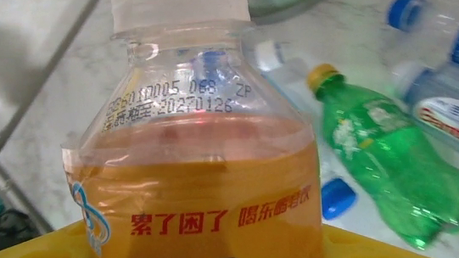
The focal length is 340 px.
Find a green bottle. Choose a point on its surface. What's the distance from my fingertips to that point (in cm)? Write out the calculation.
Where the fingertips would meet: pixel (214, 237), depth ≈ 9.3 cm
Green bottle: pixel (425, 199), depth ≈ 21.2 cm
Forward = object depth - fingertip depth = 21.2 - 9.3 = 11.9 cm
Right of the fingertips ≈ 13.6 cm
Down from the fingertips ≈ 2.2 cm
Total distance = √(forward² + right² + down²) = √(11.9² + 13.6² + 2.2²) = 18.2 cm
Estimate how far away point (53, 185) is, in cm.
49.5
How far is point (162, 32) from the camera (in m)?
0.062
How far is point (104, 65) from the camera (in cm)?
56.2
